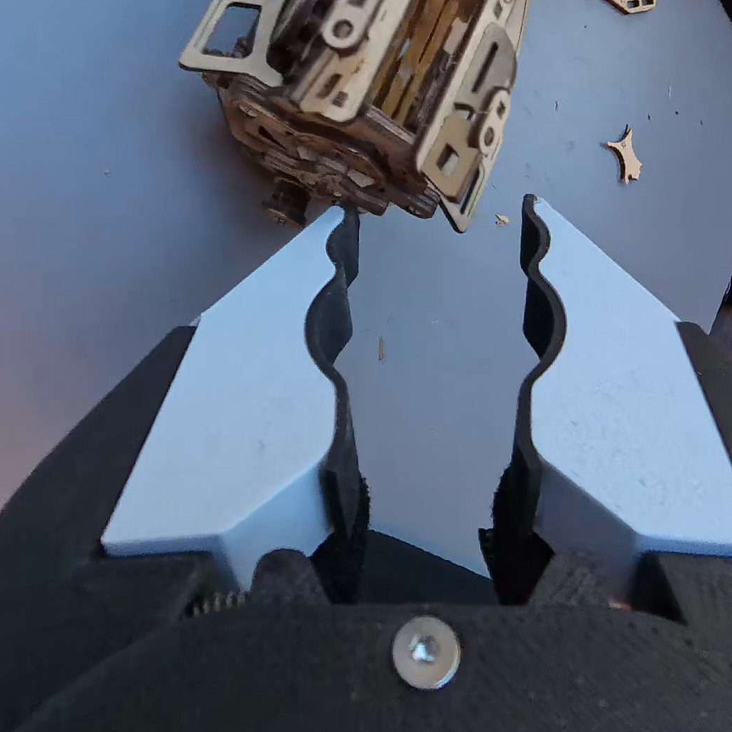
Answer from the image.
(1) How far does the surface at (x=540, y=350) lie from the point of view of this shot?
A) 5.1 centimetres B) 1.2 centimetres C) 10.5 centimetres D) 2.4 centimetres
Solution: C
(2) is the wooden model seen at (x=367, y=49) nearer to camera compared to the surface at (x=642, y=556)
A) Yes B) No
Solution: B
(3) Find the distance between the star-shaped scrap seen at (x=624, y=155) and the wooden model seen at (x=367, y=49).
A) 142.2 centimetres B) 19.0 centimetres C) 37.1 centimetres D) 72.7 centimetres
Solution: B
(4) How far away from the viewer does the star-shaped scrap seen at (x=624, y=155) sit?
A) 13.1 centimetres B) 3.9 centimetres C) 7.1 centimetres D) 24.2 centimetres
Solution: D
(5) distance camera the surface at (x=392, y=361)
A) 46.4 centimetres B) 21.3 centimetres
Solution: B
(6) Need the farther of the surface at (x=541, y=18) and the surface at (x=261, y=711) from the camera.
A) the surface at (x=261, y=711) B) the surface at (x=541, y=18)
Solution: B
